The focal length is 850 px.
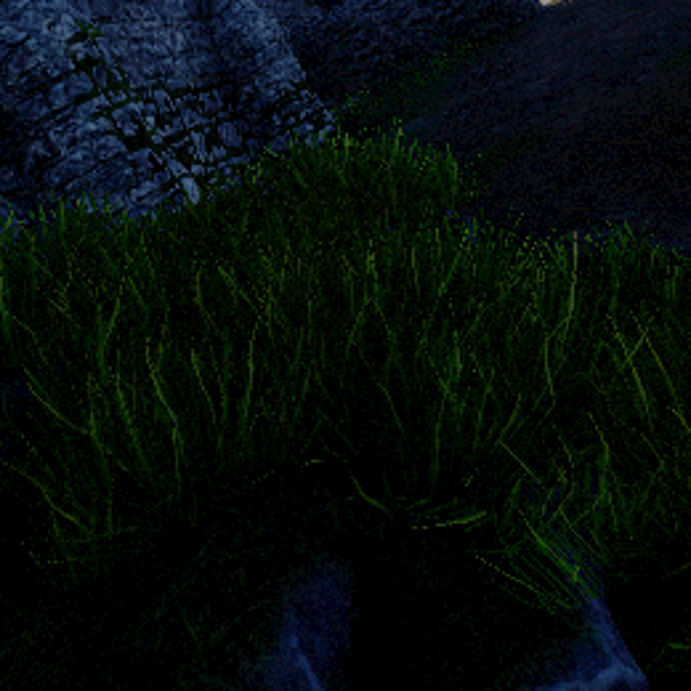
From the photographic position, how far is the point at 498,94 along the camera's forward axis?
17.5 meters

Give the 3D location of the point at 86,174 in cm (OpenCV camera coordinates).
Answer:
(-372, -250, 1174)

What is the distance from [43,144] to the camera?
1164cm

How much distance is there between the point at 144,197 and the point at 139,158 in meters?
0.61

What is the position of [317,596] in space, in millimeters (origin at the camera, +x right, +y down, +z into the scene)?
(-113, 872, 3150)

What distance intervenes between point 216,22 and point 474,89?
6878 mm

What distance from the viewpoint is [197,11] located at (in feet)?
66.9

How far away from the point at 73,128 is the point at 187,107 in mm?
6489

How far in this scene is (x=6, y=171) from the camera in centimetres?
1132

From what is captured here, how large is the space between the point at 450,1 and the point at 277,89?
30.2 feet

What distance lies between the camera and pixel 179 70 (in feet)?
59.3

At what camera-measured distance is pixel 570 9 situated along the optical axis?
74.9 feet

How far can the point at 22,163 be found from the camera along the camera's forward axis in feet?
38.4

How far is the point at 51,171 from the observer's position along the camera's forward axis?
11.7 meters

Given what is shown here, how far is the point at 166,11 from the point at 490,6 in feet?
41.4

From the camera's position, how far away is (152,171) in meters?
12.2

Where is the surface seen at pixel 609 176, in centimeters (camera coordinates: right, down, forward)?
(346, -231, 1128)
